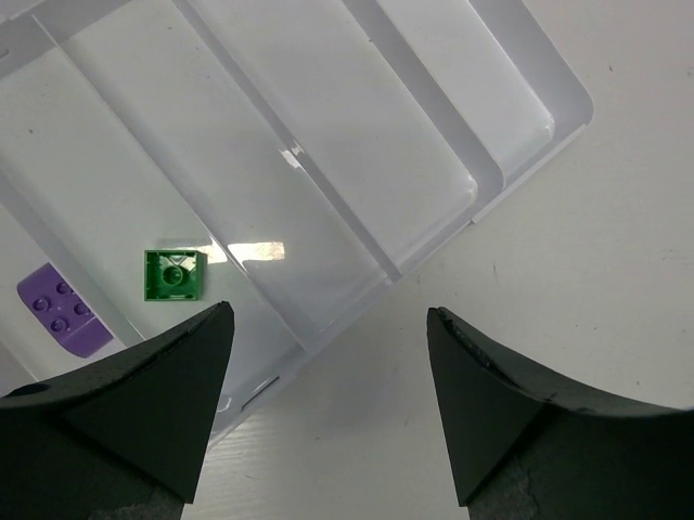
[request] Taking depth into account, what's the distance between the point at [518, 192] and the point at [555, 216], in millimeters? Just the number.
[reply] 38
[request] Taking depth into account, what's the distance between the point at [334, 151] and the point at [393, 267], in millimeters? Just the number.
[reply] 95
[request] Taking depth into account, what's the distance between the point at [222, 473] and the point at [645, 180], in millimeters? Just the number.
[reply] 413
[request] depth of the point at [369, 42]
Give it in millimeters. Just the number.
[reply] 316
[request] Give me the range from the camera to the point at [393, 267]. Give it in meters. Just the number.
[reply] 0.315
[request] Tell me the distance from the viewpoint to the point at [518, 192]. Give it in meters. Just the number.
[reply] 0.339
